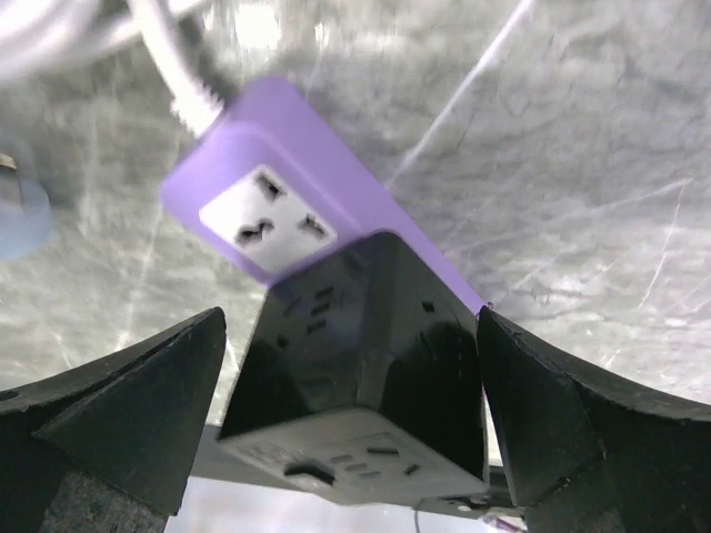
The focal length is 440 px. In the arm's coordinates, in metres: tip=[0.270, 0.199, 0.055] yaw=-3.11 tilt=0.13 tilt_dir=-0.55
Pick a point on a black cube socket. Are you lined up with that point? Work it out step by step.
Black cube socket: at (357, 404)
Spot straight below the gripper: (348, 318)
Offset right in the picture ≈ 0.010 m
Offset up in the picture ≈ 0.027 m, ignoring height (the point only appears below the landing spot because of the viewpoint)
Picture right, in the arm's axes = (cos(yaw), sin(yaw)) = (cos(-3.11), sin(-3.11)) = (-1.000, -0.032)
Picture up, in the arm's axes = (-sin(yaw), cos(yaw)) = (0.032, -1.000)
Move = offset right · picture right + offset up · picture up = 0.010 · (-1.000, -0.032) + 0.027 · (0.032, -1.000) = (-0.009, -0.027) m
Goal = tip + move = (0.270, 0.199) + (-0.009, -0.027) = (0.261, 0.172) m
Length of the move = √((-0.009)² + (-0.027)²) = 0.028 m
Lined up (within 0.02 m)? 0.028 ≥ 0.02, so no
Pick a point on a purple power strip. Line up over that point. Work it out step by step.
Purple power strip: at (270, 130)
Spot straight below the gripper: (348, 318)
Offset right in the picture ≈ -0.021 m
Offset up in the picture ≈ 0.060 m
Picture right, in the arm's axes = (cos(yaw), sin(yaw)) = (cos(-3.11), sin(-3.11)) = (-1.000, -0.032)
Picture up, in the arm's axes = (-sin(yaw), cos(yaw)) = (0.032, -1.000)
Move = offset right · picture right + offset up · picture up = -0.021 · (-1.000, -0.032) + 0.060 · (0.032, -1.000) = (0.023, -0.059) m
Goal = tip + move = (0.270, 0.199) + (0.023, -0.059) = (0.293, 0.140) m
Length of the move = √(0.023² + (-0.059)²) = 0.063 m
Lined up to begin with (within 0.02 m)? 0.063 ≥ 0.02, so no
